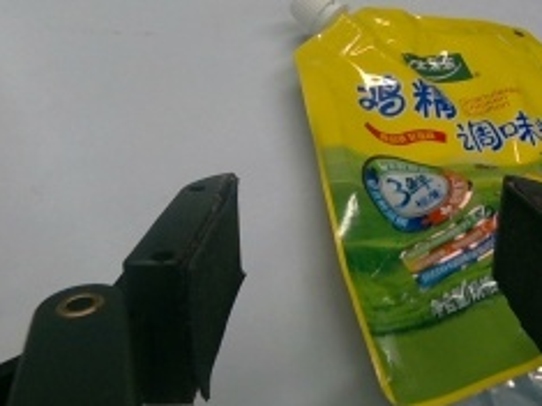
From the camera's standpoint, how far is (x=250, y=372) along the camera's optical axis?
0.145 m

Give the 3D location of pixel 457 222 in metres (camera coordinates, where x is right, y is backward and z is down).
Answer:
(0.060, -0.156, 0.006)

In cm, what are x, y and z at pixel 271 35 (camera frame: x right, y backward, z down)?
(0.0, -24.3, -8.2)

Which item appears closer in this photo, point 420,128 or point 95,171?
point 95,171

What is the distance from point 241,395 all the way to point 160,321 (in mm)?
79

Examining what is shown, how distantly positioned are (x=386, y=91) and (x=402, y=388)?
5.06 inches

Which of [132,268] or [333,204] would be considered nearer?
[132,268]

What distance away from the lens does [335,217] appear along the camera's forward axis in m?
0.159

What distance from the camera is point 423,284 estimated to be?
5.58 inches

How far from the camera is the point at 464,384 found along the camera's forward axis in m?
0.121

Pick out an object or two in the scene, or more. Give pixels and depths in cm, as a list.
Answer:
- pouch (432, 139): 20.1 cm

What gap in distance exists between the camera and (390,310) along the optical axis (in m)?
0.139

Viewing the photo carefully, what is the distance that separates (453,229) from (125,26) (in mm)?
175

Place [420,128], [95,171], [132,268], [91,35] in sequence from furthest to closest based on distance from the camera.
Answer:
[91,35] > [420,128] > [95,171] > [132,268]

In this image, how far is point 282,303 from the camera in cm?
15.9

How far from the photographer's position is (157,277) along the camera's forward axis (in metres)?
0.070

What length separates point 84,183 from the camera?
18.0 centimetres

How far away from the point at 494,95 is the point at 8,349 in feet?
0.683
